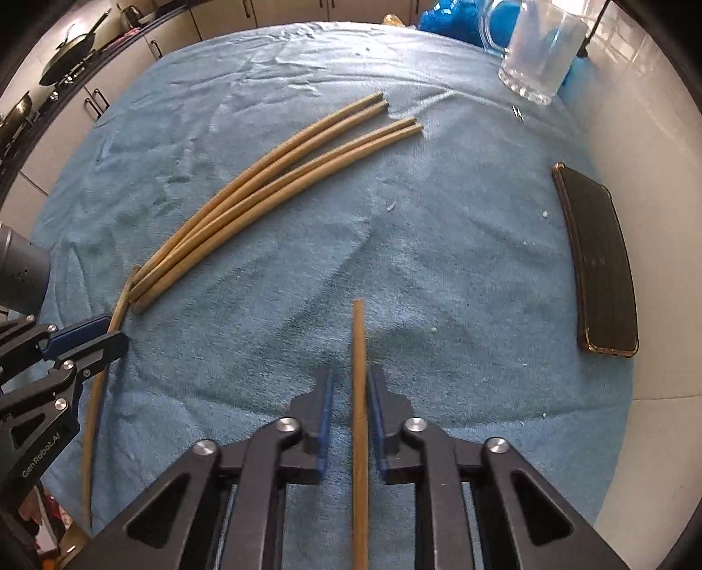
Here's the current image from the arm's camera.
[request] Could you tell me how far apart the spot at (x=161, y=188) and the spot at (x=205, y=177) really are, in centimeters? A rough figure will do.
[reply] 4
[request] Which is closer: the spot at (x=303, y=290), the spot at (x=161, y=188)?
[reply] spot at (x=303, y=290)
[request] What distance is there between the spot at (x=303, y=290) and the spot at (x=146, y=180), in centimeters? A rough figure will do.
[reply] 18
